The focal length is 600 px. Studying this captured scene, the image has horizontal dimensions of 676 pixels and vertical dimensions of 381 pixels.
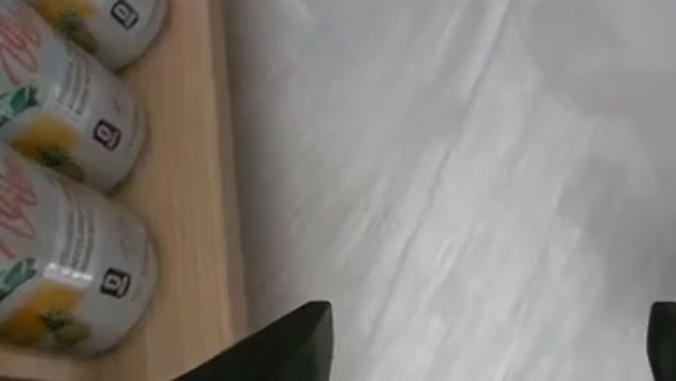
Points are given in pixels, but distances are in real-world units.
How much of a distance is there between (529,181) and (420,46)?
83 mm

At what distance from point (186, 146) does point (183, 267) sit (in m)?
0.05

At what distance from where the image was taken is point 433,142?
251mm

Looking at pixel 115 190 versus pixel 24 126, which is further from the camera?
pixel 115 190

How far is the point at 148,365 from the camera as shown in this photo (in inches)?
8.33

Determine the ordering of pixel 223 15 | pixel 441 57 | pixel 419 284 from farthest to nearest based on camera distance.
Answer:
pixel 223 15
pixel 441 57
pixel 419 284

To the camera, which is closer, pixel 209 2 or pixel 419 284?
pixel 419 284

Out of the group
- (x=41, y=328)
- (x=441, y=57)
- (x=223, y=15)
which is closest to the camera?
(x=41, y=328)

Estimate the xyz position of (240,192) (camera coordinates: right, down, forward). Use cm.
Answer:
(-4.2, 0.1, 27.5)

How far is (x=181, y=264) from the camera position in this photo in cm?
22.4

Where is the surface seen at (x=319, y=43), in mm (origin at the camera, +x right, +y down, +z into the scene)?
(-7, -70, 291)

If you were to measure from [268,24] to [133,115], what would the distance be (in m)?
0.10

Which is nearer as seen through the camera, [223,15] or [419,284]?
[419,284]

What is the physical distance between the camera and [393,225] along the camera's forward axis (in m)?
0.24

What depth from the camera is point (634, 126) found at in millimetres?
223

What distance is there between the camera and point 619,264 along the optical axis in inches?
8.12

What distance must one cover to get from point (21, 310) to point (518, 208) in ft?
0.55

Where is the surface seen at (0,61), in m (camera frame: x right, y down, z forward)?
(-0.094, -0.036, 0.186)

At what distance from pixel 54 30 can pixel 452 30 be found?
155 millimetres

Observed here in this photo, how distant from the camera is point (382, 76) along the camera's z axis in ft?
0.89

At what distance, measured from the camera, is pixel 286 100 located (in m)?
0.29

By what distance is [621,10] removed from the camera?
0.797 feet

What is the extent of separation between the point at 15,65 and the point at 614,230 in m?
0.20
